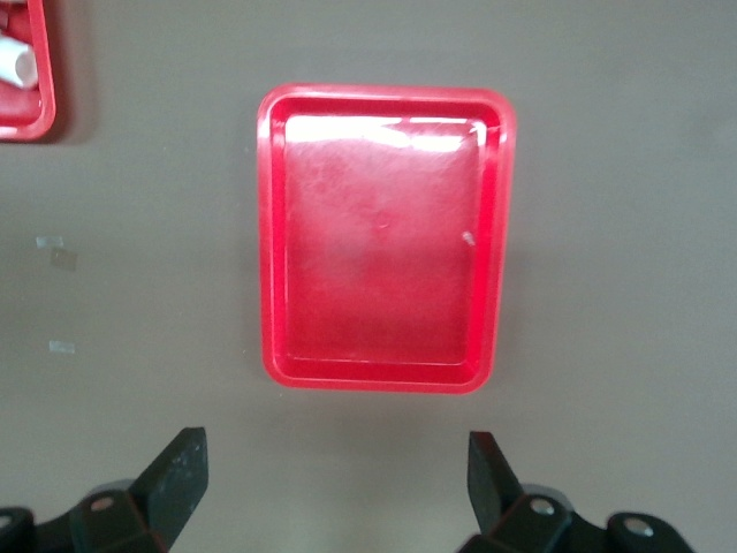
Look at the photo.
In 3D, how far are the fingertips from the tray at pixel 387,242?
Close to 36.1 centimetres.
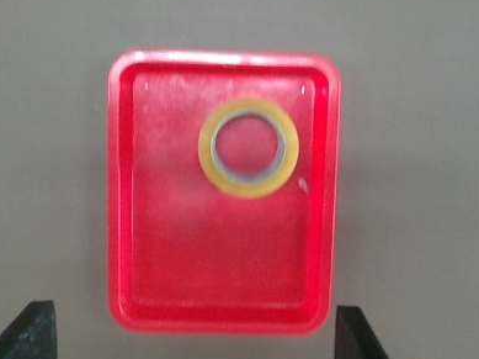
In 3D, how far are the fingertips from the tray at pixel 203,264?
Close to 43.6 centimetres.
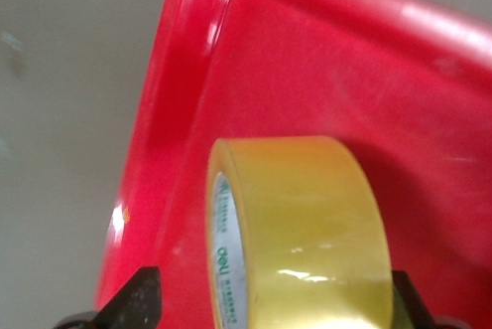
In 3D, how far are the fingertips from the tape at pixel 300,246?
Close to 4.7 centimetres.
